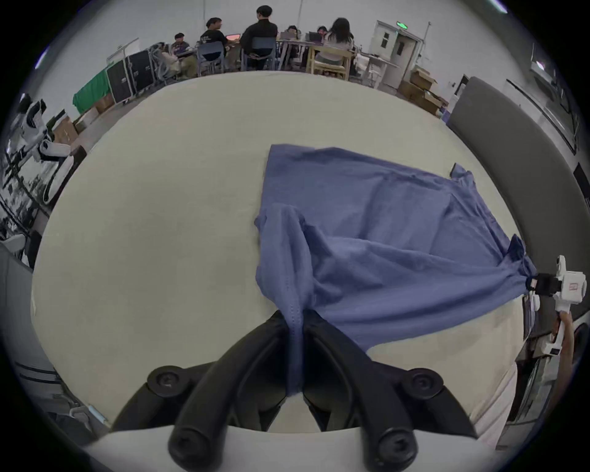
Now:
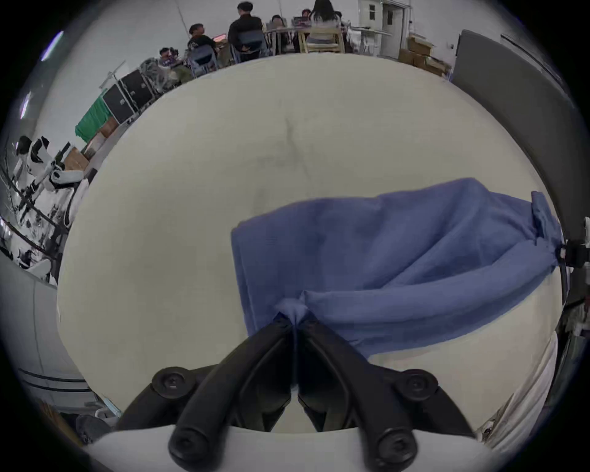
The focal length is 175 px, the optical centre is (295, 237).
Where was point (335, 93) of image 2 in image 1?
[334, 133]
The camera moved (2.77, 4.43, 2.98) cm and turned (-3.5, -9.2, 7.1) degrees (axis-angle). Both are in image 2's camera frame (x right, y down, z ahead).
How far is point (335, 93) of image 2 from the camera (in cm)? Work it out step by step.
In image 1: (334, 133)
Lens distortion: too large to triangulate
Estimated depth ≈ 31.4 cm
